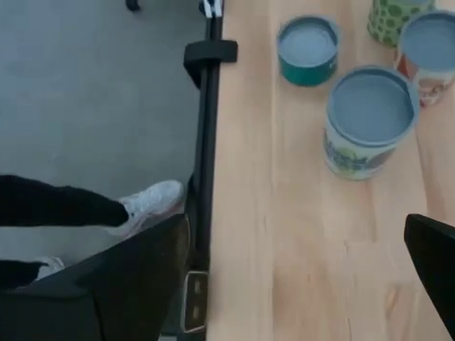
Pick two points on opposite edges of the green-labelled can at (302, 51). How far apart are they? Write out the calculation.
Real size ≈ 5.8 cm
Edges: (278, 51), (336, 51)
Size in the image = 336 - 278 = 58 px
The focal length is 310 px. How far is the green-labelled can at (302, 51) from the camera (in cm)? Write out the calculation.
Distance from the camera = focal length × real size / size in the image = 310 × 5.8 / 58 = 31.0 cm
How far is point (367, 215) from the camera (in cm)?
27.5
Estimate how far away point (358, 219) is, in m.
0.27
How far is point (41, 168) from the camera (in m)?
1.28
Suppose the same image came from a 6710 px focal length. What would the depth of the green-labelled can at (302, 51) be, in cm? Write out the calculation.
Distance from the camera = focal length × real size / size in the image = 6710 × 5.8 / 58 = 671.0 cm
